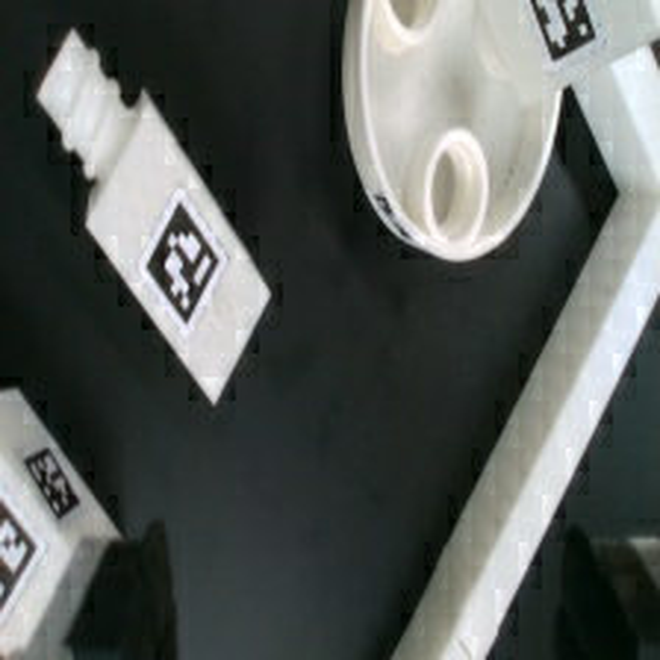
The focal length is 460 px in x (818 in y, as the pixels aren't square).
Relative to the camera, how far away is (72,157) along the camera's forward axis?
0.205 m

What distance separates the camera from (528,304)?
26.5 centimetres

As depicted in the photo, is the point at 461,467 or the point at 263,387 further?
the point at 461,467

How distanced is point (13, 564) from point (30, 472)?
20 mm

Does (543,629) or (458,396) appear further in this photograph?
(543,629)

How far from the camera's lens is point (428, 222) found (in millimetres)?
213

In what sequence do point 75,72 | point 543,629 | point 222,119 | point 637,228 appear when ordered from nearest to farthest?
point 75,72 → point 222,119 → point 637,228 → point 543,629

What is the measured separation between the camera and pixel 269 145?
224mm

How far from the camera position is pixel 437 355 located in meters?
0.254

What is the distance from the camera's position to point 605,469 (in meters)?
0.288

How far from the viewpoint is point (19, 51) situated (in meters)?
0.196

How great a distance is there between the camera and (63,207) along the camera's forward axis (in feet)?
0.674

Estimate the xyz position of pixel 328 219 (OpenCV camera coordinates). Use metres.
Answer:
(-0.003, -0.030, 0.233)

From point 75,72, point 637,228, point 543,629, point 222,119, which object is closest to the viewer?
point 75,72

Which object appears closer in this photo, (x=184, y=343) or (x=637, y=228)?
(x=184, y=343)

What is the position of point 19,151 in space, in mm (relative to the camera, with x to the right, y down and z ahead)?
(-135, -42, 200)

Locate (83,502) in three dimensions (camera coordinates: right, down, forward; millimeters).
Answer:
(-113, 45, 211)

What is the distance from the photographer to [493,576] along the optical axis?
9.42 inches

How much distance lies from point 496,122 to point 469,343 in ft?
0.221

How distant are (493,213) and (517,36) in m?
0.051

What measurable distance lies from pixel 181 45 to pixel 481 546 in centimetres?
20.3

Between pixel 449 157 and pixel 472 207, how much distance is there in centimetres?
2.3

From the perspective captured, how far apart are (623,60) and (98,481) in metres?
0.277
